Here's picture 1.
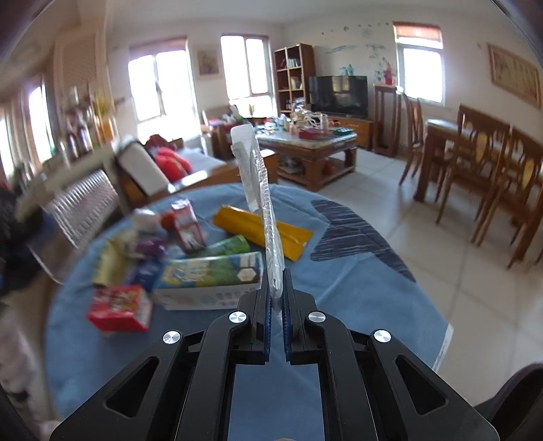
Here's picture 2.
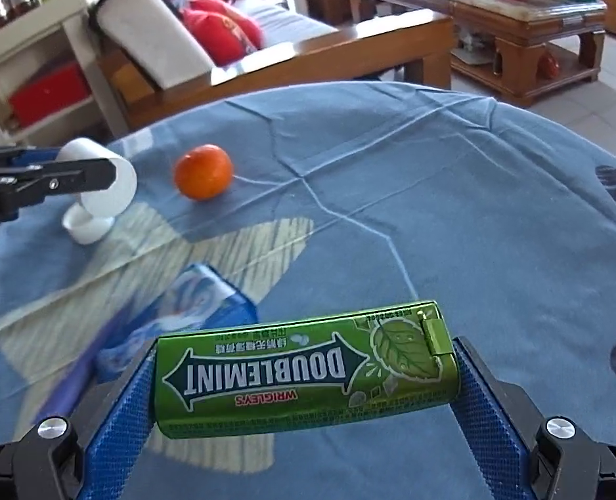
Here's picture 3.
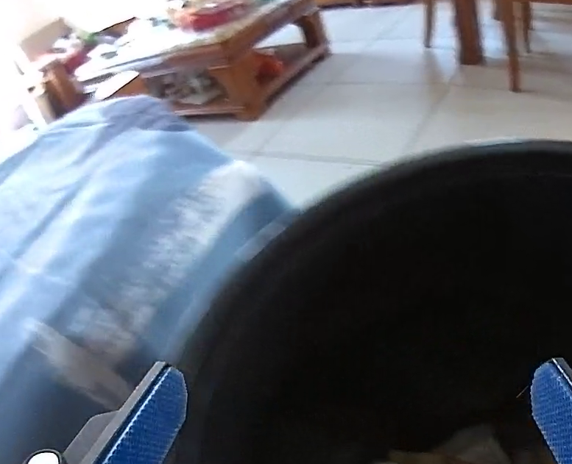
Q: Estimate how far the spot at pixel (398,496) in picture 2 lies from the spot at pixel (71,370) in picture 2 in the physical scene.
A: About 16.7cm
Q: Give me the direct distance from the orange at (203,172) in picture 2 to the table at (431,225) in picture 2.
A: About 14.3cm
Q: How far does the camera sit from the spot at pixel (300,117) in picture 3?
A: About 200.6cm
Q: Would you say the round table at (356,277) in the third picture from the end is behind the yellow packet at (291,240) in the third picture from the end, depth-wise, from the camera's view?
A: No
